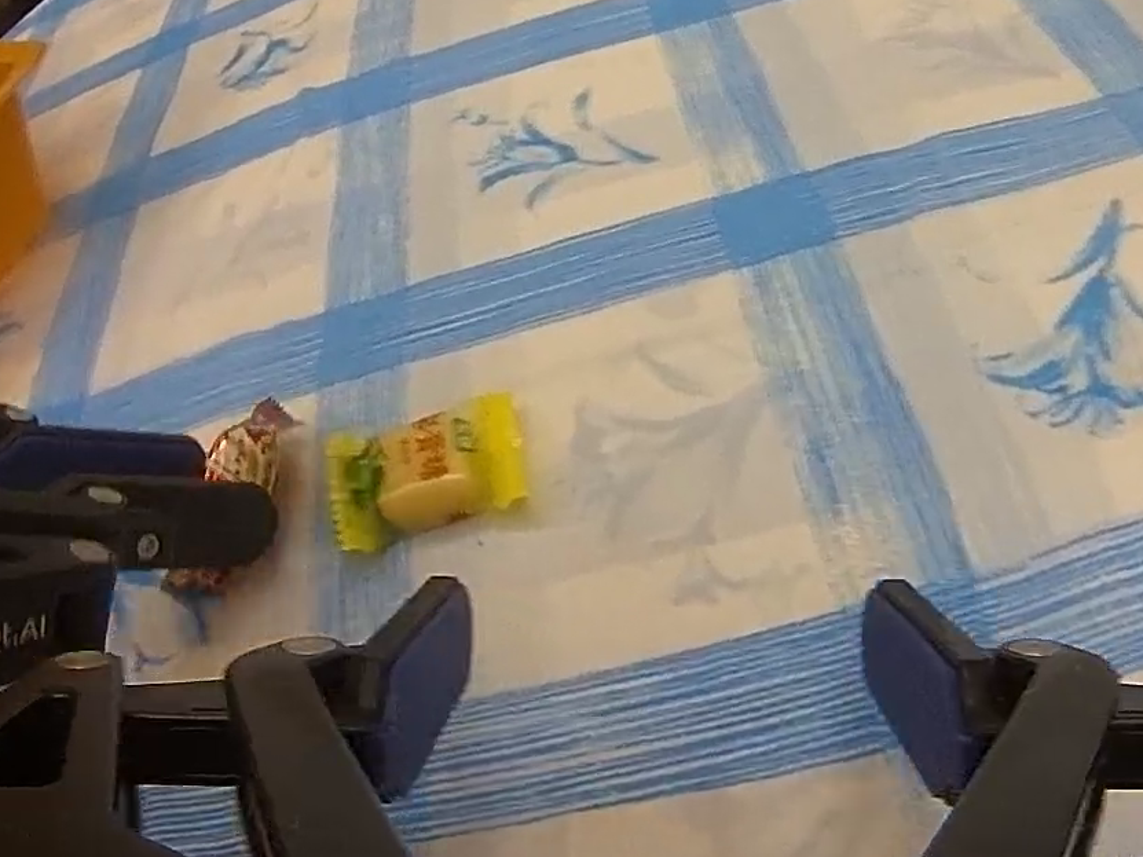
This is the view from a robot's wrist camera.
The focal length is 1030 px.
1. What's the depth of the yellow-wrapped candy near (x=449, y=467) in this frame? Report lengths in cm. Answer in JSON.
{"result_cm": 21.7}
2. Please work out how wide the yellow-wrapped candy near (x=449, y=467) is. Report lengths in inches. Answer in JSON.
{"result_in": 0.9}
